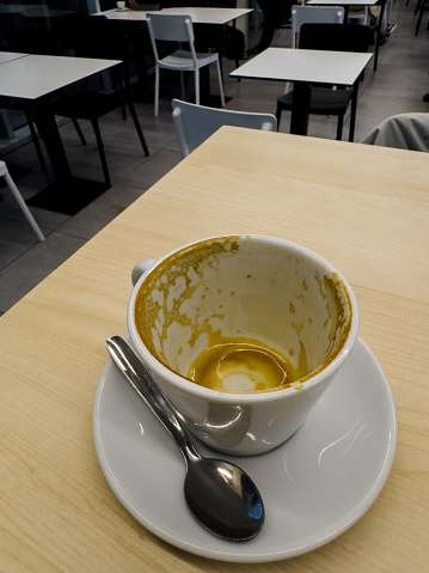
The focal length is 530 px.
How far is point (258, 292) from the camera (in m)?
0.296
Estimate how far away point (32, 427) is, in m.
0.281
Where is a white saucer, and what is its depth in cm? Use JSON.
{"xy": [282, 475], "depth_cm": 24.4}
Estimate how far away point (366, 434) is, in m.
0.254
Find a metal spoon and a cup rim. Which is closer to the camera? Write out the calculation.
Metal spoon: pixel (204, 475), depth ≈ 23.8 cm
Cup rim: pixel (258, 395), depth ≈ 20.8 cm
Compare the depths: 20.8 < 23.8
Closer to the camera: cup rim
